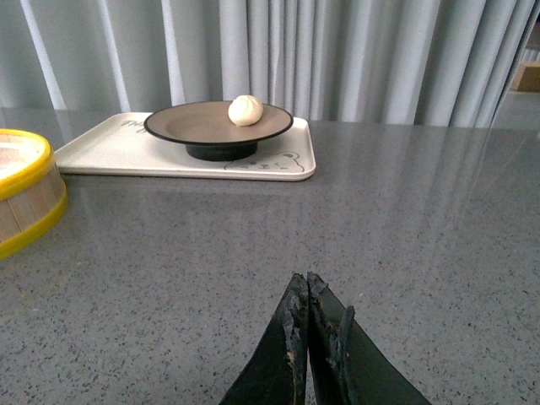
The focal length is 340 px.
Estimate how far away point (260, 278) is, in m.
0.29
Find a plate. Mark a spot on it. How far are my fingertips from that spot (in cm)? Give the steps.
Where the fingertips would meet: pixel (296, 282), depth ≈ 10.0 cm
Plate: pixel (201, 126), depth ≈ 58.3 cm
Ahead = object depth − fingertip depth = 58.3 − 10.0 = 48.3 cm
Right of the fingertips ≈ -12.8 cm
Down from the fingertips ≈ -16.2 cm
Total distance = √(ahead² + right² + down²) = √(48.3² + (-12.8)² + (-16.2)²) = 52.5 cm
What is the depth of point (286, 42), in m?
0.63
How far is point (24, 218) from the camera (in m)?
0.32
